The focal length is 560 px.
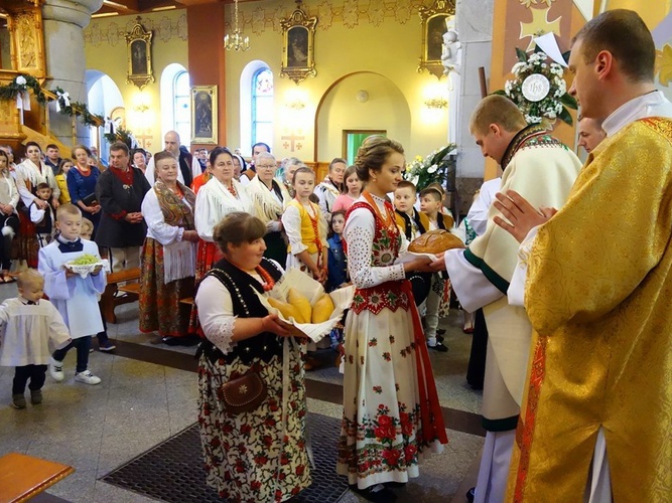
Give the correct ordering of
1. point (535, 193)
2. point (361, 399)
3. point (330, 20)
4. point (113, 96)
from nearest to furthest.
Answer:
1. point (535, 193)
2. point (361, 399)
3. point (330, 20)
4. point (113, 96)

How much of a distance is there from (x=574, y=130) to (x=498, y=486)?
4.83 m

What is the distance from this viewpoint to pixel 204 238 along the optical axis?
487cm

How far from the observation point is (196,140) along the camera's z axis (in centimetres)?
1687

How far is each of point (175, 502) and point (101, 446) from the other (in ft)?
2.73

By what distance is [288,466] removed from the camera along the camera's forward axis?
8.00ft

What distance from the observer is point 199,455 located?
319 centimetres

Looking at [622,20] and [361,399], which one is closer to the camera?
[622,20]

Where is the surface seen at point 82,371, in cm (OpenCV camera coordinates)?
(-191, 91, 425)

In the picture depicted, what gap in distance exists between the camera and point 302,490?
2.81 meters

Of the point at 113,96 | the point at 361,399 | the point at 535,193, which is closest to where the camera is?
the point at 535,193

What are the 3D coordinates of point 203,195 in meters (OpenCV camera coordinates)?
(-1.15, -0.49, 4.86)

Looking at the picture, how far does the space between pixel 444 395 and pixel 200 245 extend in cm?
251

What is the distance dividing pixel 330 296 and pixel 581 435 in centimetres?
118

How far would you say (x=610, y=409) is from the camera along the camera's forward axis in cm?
138

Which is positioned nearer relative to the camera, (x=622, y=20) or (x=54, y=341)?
(x=622, y=20)

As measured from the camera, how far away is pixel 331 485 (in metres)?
2.88

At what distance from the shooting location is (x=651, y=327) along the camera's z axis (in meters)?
1.35

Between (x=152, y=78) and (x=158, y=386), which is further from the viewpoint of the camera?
(x=152, y=78)

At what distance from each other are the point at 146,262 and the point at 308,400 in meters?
2.21

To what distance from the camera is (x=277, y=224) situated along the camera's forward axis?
5246 mm

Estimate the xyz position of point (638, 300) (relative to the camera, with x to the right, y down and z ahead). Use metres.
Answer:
(0.74, 0.12, 1.34)

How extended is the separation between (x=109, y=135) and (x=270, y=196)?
22.0 feet
